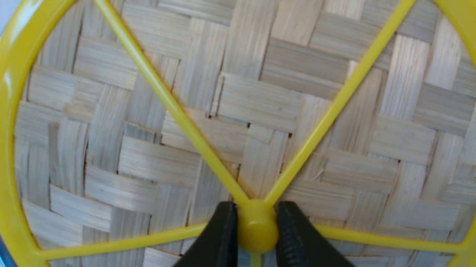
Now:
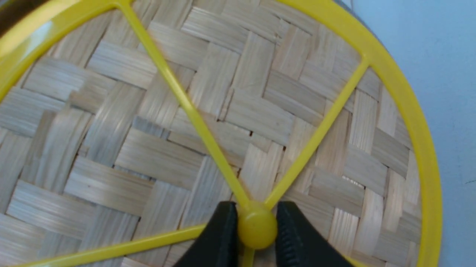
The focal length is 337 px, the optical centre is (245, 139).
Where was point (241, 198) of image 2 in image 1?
moved
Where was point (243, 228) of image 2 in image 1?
moved
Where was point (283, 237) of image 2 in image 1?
on the gripper
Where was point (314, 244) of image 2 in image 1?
on the gripper
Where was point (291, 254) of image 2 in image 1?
on the gripper
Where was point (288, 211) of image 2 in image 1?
on the gripper
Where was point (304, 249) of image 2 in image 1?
on the gripper
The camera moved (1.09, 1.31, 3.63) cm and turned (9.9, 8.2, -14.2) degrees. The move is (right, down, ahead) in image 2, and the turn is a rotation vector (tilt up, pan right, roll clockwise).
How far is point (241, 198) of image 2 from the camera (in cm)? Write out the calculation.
Match in image 1: it moved, so can't triangulate
Depth by eye ≈ 12.0 cm
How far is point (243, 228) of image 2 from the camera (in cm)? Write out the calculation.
Match in image 1: it moved, so can't triangulate
Depth by eye ≈ 10.6 cm
